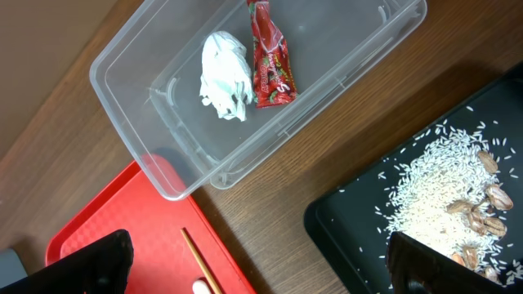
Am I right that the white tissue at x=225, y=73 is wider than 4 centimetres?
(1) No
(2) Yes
(2)

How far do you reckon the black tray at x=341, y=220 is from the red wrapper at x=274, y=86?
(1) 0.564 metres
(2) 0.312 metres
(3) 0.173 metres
(3)

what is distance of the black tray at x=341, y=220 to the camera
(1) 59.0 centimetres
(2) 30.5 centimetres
(2)

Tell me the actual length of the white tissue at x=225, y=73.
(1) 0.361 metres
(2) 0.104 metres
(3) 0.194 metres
(2)

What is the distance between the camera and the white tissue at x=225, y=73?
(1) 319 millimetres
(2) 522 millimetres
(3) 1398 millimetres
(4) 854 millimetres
(1)

